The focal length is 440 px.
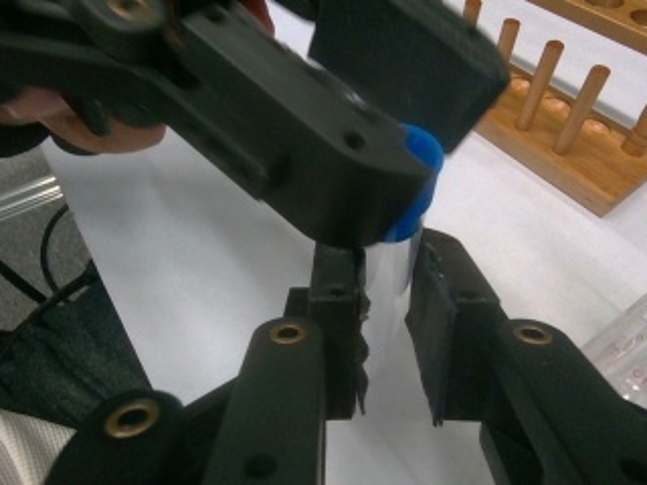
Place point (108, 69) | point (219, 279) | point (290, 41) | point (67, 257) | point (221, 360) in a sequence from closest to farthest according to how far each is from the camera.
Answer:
point (108, 69), point (221, 360), point (219, 279), point (290, 41), point (67, 257)

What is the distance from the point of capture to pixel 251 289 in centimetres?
23.4

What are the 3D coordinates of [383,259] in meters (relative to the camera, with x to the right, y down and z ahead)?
(0.012, 0.003, 0.089)

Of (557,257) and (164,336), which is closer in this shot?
(164,336)

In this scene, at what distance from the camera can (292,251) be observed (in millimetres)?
248

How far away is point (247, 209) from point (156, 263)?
0.199ft

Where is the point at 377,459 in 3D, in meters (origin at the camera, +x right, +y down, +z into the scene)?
(0.022, 0.091, 0.182)

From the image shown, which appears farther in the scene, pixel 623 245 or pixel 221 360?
pixel 623 245

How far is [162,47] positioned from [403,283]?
6.3 centimetres

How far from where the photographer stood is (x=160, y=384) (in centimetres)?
20.4

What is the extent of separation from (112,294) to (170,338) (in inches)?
1.74

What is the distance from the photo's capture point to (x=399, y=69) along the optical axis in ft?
0.290

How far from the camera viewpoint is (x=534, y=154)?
0.894 feet

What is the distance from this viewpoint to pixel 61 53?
63 mm

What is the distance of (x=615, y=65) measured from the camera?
0.354 meters

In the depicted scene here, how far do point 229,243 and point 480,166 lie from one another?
167 mm

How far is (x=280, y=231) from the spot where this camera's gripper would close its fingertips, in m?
0.151

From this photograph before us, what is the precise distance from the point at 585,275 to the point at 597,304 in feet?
0.057

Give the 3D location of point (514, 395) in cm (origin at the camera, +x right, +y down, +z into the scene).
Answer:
(2.7, 2.2, 6.1)

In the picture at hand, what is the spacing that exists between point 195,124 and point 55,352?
0.274m

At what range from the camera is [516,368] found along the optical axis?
62 millimetres

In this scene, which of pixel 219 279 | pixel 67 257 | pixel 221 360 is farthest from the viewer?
pixel 67 257

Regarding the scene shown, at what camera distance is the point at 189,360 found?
21.1 centimetres

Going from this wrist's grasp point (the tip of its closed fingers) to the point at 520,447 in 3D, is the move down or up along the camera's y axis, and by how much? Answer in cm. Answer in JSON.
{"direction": "down", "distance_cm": 2.5}

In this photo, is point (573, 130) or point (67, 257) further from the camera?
point (67, 257)

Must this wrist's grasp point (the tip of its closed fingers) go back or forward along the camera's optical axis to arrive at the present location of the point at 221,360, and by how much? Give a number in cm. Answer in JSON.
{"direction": "forward", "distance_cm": 9.9}

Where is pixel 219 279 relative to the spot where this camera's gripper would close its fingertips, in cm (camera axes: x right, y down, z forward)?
(-6.9, 1.4, 12.6)
